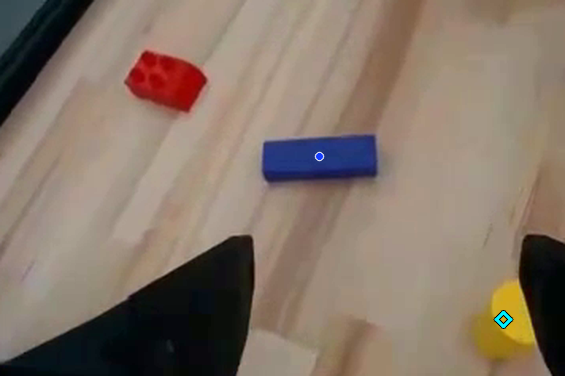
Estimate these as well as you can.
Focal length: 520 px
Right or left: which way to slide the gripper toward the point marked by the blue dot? Left
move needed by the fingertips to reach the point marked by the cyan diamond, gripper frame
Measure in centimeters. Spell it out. Right six centimetres, down nine centimetres and forward eleven centimetres
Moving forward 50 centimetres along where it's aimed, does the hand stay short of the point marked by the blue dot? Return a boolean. False
